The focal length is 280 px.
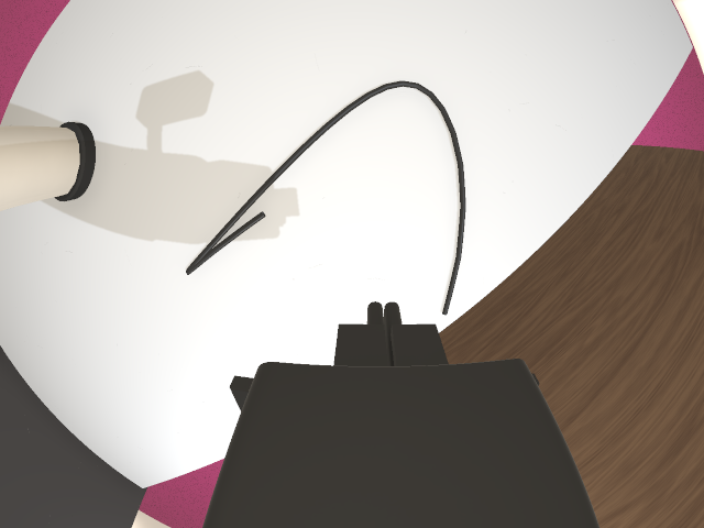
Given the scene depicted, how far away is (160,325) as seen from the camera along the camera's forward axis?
25.6 centimetres

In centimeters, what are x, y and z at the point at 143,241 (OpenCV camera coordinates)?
(-21.1, -2.3, 22.7)

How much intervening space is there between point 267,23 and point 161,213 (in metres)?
0.204

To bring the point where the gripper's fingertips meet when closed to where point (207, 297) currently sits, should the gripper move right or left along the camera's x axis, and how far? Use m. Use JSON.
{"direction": "left", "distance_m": 0.158}

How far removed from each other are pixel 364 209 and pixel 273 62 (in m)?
0.157

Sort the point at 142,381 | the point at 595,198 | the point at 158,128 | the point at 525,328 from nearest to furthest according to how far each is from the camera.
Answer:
1. the point at 158,128
2. the point at 142,381
3. the point at 525,328
4. the point at 595,198

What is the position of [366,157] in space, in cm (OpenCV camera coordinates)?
(1.3, -9.0, 22.3)

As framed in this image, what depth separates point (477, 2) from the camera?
0.572ft

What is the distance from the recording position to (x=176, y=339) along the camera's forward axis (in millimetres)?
263

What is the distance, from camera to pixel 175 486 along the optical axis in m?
1.527

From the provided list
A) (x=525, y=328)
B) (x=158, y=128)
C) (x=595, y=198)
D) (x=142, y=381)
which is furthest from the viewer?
(x=595, y=198)

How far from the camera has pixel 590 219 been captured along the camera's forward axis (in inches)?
24.98

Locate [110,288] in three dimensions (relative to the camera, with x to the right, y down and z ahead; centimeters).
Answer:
(-28.2, 2.9, 23.8)

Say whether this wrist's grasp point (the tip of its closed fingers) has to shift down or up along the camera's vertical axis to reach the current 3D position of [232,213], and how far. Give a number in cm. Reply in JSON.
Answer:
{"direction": "up", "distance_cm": 7.0}

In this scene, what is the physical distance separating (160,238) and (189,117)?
11.9 cm

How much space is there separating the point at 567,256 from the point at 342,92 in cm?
75.6

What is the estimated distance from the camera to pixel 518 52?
194 mm

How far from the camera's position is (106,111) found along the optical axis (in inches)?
7.02

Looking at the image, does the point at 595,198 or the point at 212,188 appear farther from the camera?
the point at 595,198

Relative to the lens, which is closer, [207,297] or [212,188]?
[212,188]

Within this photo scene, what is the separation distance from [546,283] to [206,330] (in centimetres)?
77.0

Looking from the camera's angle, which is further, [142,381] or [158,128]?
[142,381]

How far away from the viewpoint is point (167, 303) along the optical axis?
24.9 cm

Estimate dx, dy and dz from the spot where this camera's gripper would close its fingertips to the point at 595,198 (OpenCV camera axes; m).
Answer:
(0.807, -0.246, 0.540)

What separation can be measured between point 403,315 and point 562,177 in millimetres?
239

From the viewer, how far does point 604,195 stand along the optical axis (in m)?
0.639

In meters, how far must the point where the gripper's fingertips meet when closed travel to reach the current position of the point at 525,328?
0.624
